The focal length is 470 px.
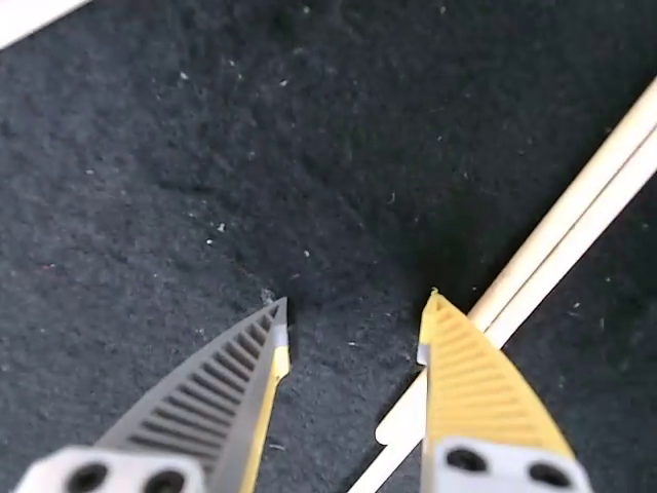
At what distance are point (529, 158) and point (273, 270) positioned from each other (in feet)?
0.217

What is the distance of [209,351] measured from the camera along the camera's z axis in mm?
102

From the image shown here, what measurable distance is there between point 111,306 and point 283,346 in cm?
5.0

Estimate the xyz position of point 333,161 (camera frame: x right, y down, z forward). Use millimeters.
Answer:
(4, -18, 109)

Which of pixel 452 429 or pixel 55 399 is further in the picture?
pixel 55 399

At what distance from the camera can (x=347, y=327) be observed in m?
0.125

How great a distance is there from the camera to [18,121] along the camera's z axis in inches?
4.35

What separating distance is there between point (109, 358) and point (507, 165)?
0.118 metres

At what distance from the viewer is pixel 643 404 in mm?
126

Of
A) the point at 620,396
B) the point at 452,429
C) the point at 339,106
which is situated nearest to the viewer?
the point at 452,429

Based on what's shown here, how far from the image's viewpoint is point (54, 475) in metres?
0.069

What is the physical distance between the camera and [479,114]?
0.102m

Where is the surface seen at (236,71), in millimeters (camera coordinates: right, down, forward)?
(-18, -37, 103)

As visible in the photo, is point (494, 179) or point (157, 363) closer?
point (494, 179)

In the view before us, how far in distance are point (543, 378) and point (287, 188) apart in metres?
0.085

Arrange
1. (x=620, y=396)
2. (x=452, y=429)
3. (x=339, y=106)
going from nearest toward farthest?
(x=452, y=429), (x=339, y=106), (x=620, y=396)

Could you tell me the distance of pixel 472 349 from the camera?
10.1 cm

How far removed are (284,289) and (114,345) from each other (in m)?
0.053

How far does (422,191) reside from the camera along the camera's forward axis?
0.110m

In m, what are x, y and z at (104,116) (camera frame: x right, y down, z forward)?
(-0.049, -0.029, 0.109)

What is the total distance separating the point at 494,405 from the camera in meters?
0.087

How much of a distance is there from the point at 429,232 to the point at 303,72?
0.156 ft

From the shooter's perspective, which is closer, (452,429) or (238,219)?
(452,429)
